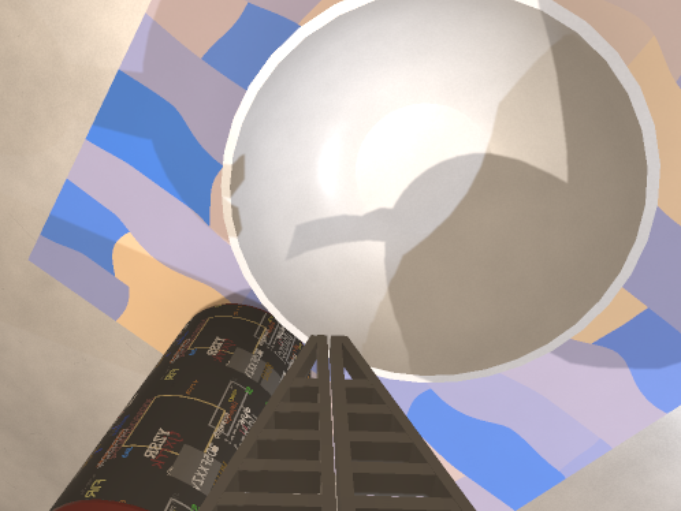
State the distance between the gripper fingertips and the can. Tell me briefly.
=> 2.5in away.
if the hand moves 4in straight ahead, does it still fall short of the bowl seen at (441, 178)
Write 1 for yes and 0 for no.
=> 0
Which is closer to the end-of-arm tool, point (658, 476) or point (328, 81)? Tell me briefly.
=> I'd say point (328, 81).
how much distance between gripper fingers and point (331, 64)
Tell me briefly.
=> 3.6in.
